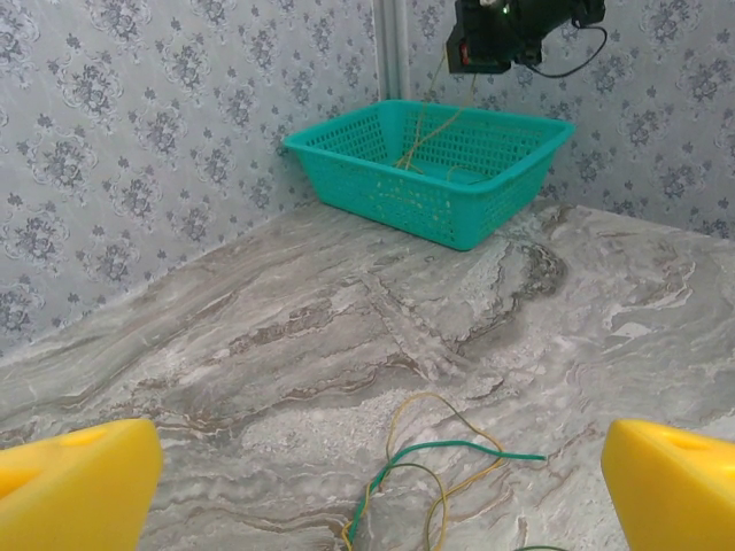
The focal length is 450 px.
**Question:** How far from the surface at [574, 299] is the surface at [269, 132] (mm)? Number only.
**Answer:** 481

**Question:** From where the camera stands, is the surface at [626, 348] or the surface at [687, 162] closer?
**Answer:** surface at [626, 348]

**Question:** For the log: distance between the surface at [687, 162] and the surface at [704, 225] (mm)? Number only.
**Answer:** 92

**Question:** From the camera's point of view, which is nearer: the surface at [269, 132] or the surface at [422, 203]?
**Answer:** surface at [422, 203]

